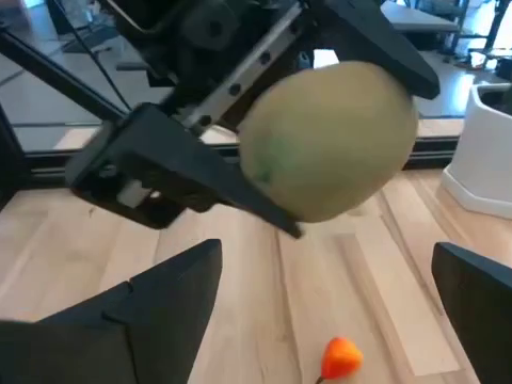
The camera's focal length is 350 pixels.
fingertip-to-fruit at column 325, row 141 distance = 3.5 cm
